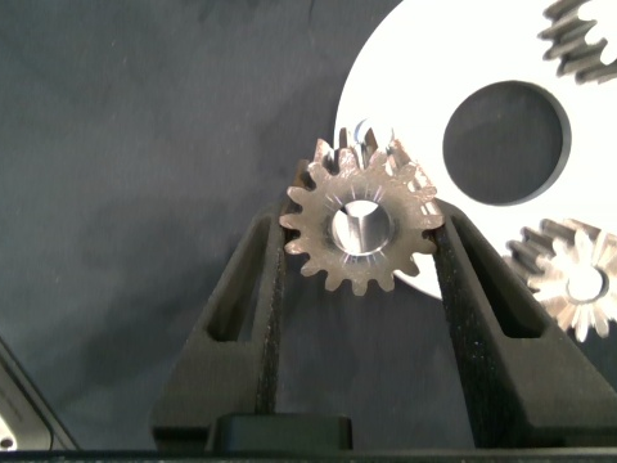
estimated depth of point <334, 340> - 7.8 in
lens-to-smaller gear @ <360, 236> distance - 4.4 in
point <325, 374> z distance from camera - 8.0 in
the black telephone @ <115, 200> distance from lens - Black telephone not visible
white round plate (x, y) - <415, 77>
